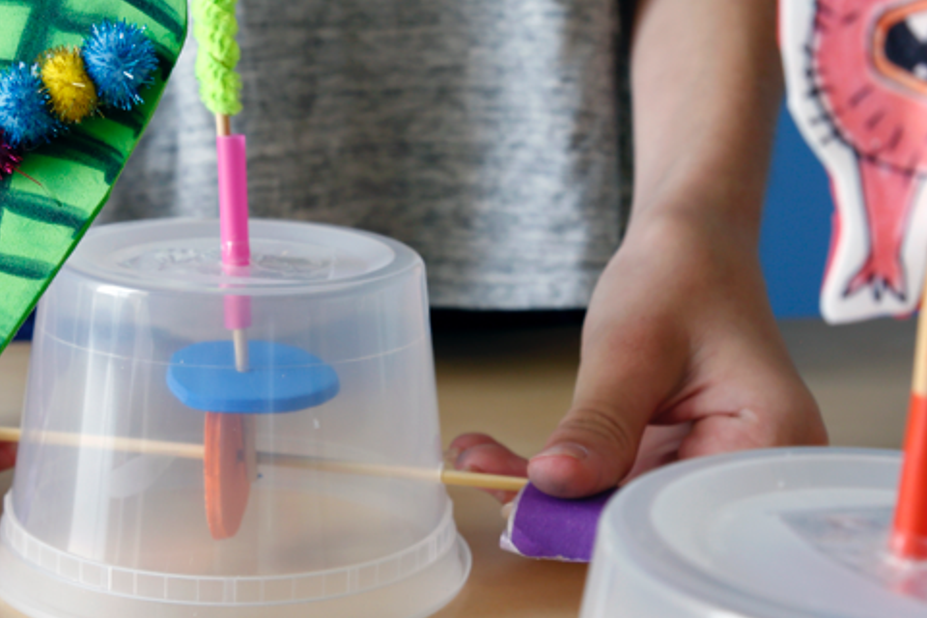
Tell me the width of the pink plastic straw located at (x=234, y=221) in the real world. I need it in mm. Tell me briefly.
I'd put it at 7 millimetres.
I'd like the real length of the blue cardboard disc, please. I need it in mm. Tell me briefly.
39 millimetres.
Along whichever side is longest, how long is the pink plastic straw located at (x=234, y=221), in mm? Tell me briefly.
It's 46 millimetres long.
